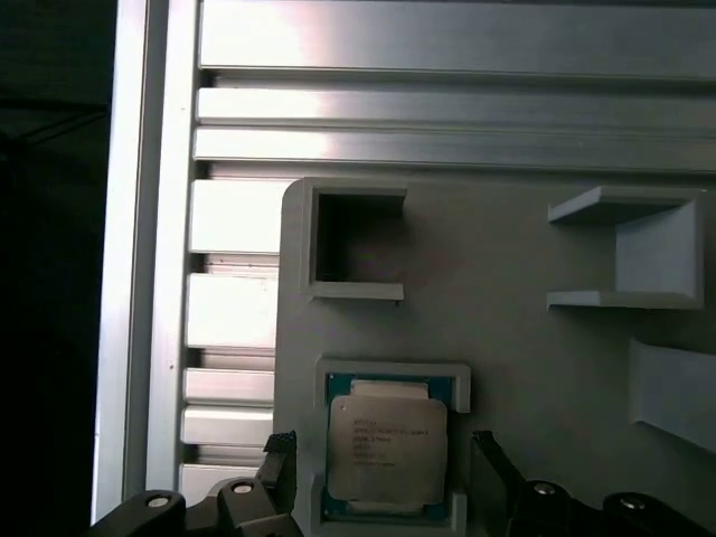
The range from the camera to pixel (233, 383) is 18.5 centimeters.
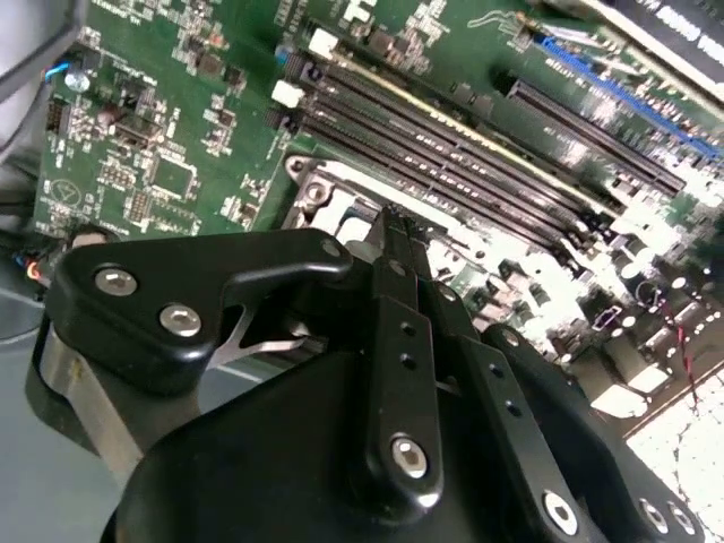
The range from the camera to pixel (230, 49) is 16.4 centimeters.
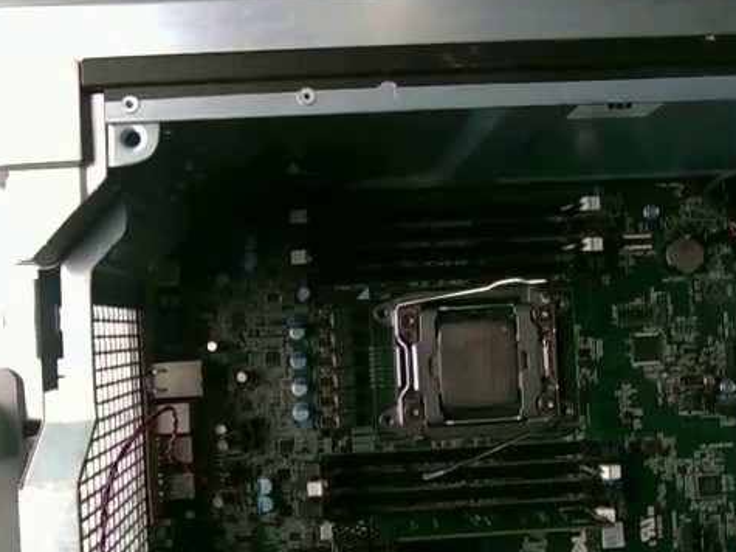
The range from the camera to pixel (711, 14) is 37.1 centimeters.
